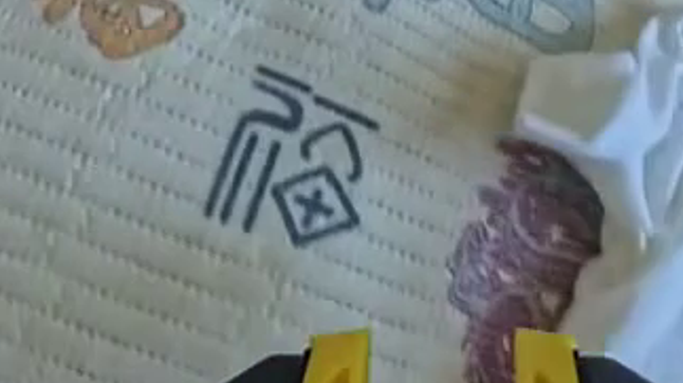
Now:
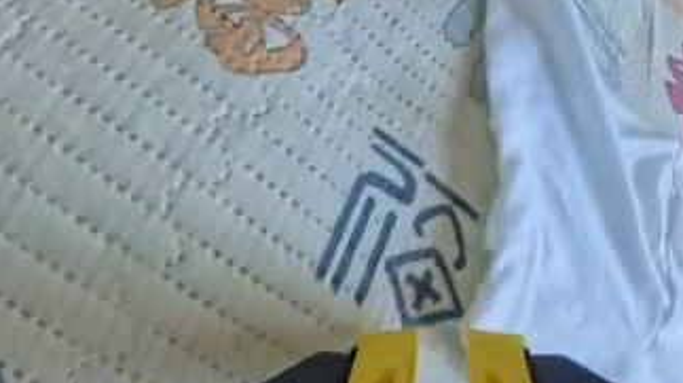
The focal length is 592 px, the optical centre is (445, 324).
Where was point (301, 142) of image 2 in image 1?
[181, 101]
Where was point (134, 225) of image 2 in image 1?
[50, 205]
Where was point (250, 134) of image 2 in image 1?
[134, 106]
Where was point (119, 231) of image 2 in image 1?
[40, 213]
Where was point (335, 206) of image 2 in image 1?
[218, 149]
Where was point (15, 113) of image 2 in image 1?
out of view
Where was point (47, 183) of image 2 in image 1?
out of view
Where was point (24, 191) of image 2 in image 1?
out of view
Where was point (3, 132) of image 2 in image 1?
out of view
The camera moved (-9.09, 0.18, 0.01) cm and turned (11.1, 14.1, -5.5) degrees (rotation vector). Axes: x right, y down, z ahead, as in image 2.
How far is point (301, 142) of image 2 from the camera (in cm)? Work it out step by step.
Same point in image 1: (181, 101)
Lens distortion: too large to triangulate
Depth ≈ 18.2 cm
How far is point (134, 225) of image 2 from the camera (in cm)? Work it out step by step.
Same point in image 1: (50, 205)
Lens distortion: too large to triangulate
Depth ≈ 14.5 cm
